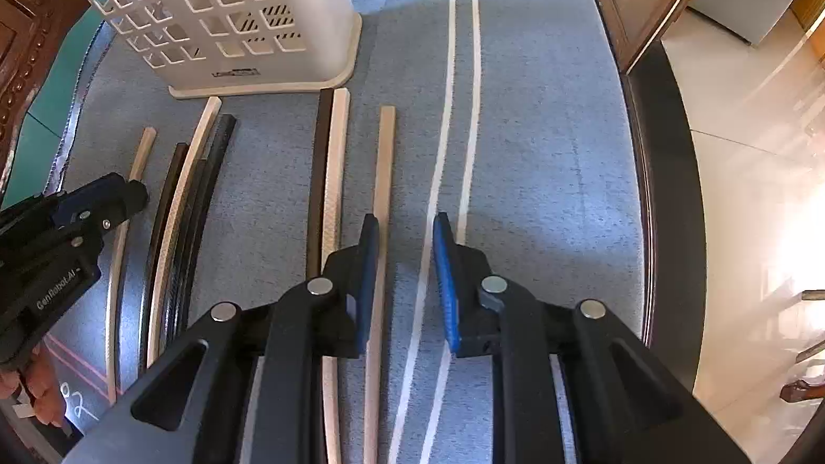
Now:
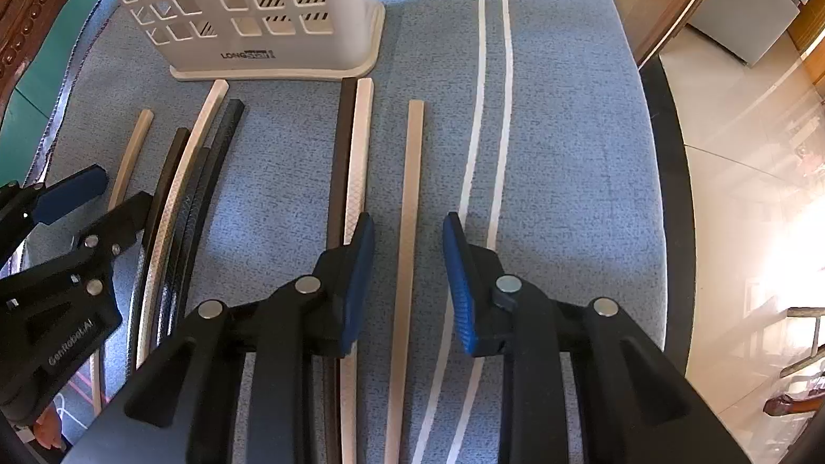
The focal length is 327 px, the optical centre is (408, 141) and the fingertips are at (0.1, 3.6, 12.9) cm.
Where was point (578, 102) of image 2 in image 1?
[547, 98]
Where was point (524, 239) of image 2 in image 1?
[492, 233]
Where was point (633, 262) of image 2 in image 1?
[605, 255]
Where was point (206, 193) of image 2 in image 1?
[205, 200]
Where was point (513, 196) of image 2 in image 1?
[480, 193]
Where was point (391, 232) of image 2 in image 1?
[377, 231]
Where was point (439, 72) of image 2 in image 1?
[410, 77]
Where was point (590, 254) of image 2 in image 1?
[559, 247]
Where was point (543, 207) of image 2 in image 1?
[511, 203]
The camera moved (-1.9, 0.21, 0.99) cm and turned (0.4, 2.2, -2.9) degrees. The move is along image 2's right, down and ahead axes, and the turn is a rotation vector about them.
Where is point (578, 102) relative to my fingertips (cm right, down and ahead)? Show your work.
Match in image 1: (547, 98)
Lens distortion: too large to triangulate
Estimated depth: about 14.5 cm
Right of the camera: about 8.4 cm
Down from the camera: about -1.9 cm
From the fingertips = (right, down, depth) - fingertips = (8.4, -1.9, 14.5) - (0.1, 3.6, 12.9) = (8.3, -5.5, 1.6) cm
Between the fingers? no
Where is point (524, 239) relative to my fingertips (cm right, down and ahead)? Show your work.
Match in image 1: (492, 233)
Lens distortion: too large to triangulate
Estimated depth: about 12.3 cm
Right of the camera: about 4.7 cm
Down from the camera: about 4.0 cm
From the fingertips = (right, down, depth) - fingertips = (4.7, 4.0, 12.3) - (0.1, 3.6, 12.9) = (4.6, 0.4, -0.6) cm
Between the fingers? maybe
